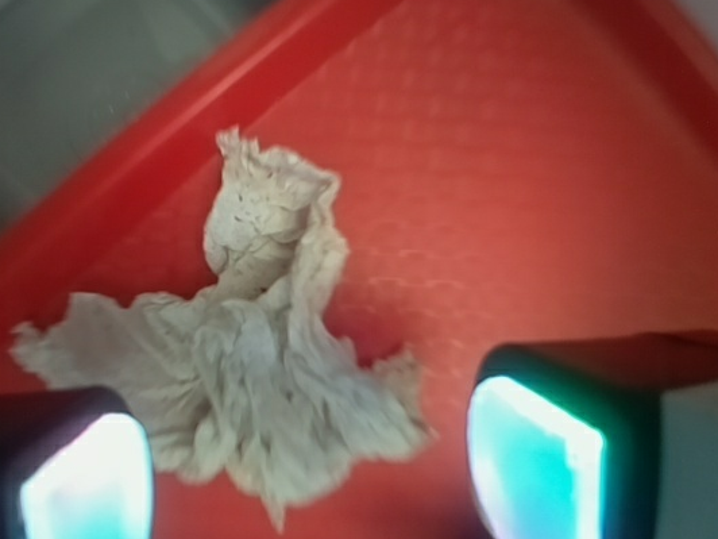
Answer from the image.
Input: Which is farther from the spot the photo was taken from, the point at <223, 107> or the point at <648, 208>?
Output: Looks like the point at <648, 208>.
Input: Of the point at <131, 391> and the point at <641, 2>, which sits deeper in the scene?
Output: That would be the point at <641, 2>.
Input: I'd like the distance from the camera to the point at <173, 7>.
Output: The camera is 12.5 cm from the point at <173, 7>.
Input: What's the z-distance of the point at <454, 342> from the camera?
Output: Approximately 12.5 cm.
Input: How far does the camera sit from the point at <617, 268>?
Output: It's about 13.3 cm away.
